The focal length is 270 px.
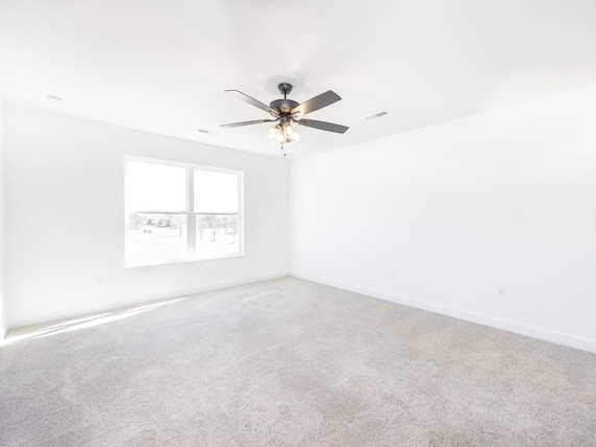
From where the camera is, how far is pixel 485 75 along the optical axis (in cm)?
239

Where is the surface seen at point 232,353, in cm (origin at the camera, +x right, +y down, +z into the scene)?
(-63, 126, 264)

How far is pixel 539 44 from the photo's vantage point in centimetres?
194

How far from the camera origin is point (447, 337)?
290cm

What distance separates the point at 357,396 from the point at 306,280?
3647 millimetres

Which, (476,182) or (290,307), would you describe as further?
(290,307)

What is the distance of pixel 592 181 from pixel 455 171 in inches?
51.1

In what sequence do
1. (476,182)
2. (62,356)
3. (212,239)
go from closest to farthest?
(62,356) → (476,182) → (212,239)

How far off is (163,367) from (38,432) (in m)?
0.81

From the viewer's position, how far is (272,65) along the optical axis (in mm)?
2277

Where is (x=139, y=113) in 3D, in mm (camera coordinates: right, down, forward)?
(-1965, -1375, 3441)

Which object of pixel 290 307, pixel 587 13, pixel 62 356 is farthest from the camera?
pixel 290 307

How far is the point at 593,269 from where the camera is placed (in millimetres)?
2536

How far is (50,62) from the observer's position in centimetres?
235

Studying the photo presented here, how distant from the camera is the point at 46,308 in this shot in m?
3.53

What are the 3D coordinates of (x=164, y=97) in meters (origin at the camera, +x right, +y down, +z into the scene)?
(-1.43, -1.36, 2.97)

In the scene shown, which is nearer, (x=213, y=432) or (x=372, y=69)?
(x=213, y=432)

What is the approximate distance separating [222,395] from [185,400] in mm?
251

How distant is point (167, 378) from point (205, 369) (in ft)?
0.98

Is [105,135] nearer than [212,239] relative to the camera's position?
Yes

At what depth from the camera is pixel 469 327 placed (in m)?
3.17

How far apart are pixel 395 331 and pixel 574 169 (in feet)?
8.32

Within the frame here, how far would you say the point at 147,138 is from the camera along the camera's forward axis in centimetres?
424
